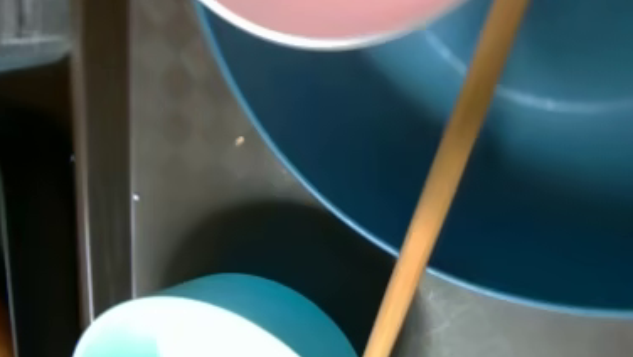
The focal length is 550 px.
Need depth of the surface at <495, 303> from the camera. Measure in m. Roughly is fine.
0.19 meters.

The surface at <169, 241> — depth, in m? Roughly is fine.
0.23 meters.

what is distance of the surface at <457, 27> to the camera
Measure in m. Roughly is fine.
0.17 meters.

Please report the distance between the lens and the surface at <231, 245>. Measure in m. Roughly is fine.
0.22 meters.

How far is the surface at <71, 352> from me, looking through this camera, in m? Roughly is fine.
0.25 meters.

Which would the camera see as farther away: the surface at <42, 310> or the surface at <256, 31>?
The surface at <42, 310>.

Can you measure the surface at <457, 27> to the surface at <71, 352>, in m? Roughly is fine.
0.22 meters.

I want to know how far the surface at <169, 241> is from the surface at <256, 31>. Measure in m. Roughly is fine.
0.15 meters.

